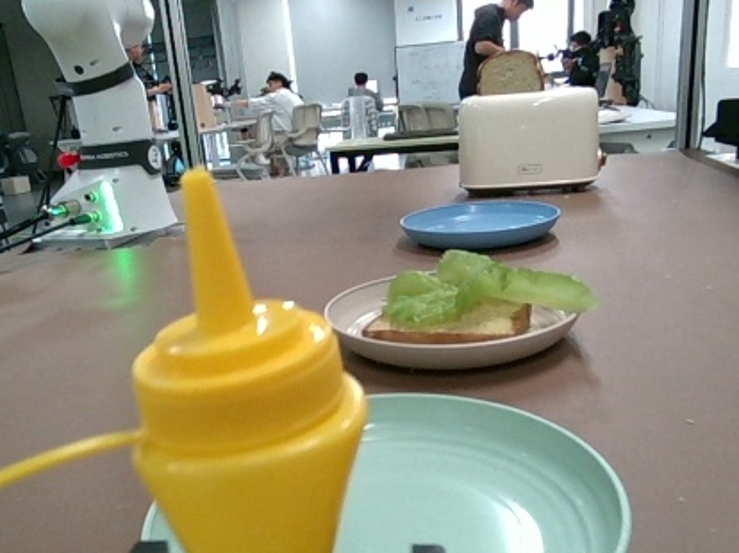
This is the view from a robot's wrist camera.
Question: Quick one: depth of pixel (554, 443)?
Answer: 325 mm

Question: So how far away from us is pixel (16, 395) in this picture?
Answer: 493 mm

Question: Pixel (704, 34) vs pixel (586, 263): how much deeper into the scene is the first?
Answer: 829 mm

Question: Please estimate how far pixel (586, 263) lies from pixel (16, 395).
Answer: 550 mm

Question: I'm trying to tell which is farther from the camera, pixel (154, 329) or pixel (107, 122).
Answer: pixel (107, 122)

